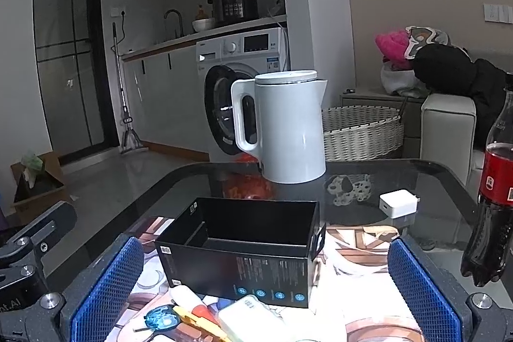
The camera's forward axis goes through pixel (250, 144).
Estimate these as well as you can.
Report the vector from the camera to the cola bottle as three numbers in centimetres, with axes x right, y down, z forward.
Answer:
(23.4, -1.3, 21.1)
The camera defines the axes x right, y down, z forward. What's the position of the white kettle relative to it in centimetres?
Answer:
(4.5, -1.3, 60.1)
